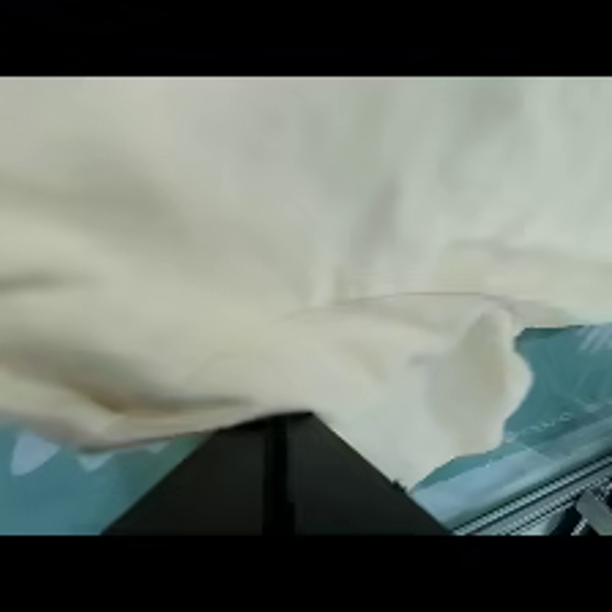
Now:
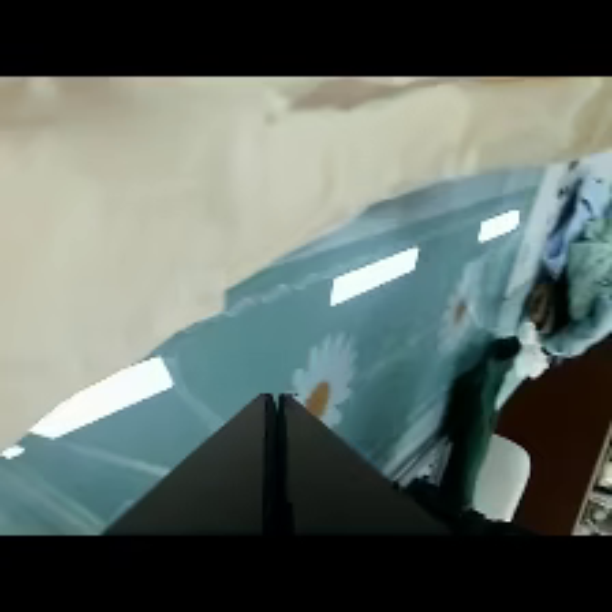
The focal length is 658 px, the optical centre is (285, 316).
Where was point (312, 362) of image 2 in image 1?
out of view
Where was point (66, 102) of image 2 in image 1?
out of view
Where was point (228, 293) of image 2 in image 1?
out of view
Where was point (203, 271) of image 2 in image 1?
out of view
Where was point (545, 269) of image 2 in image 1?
out of view
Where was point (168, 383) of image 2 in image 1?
out of view
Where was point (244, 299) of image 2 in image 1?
out of view
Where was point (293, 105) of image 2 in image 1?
out of view
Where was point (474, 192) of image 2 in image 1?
out of view
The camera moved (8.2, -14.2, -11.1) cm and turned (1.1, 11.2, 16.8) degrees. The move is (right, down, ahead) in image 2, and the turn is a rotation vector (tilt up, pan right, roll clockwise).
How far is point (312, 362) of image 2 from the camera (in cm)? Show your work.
Match in image 1: out of view, so can't triangulate
Depth by eye: about 48.2 cm
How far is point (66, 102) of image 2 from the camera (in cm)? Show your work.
Match in image 1: out of view, so can't triangulate
Depth by eye: about 23.2 cm
